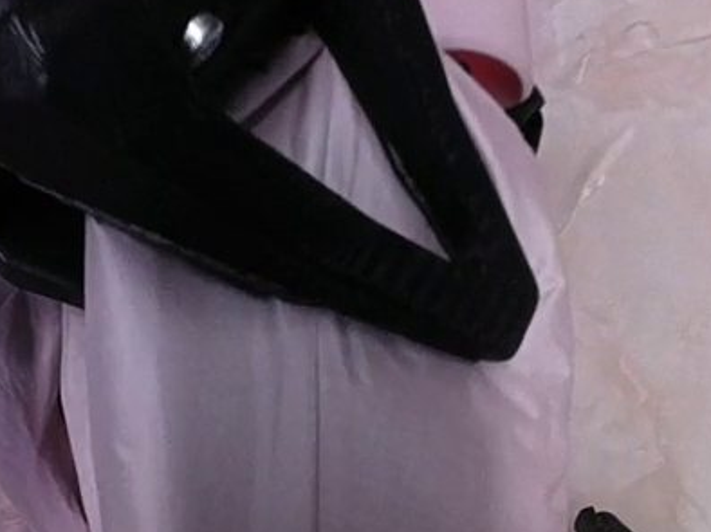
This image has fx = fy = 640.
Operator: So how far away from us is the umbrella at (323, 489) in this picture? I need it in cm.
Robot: I'd say 7.9 cm.
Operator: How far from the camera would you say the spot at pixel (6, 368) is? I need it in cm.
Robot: Its depth is about 13.2 cm.
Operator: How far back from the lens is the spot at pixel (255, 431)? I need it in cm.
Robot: Looks like 7.6 cm.
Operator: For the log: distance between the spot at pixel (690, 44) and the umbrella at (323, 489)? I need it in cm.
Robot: ~12.5 cm
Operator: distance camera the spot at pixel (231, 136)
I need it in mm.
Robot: Approximately 66 mm.
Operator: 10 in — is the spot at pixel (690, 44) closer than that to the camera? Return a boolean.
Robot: True
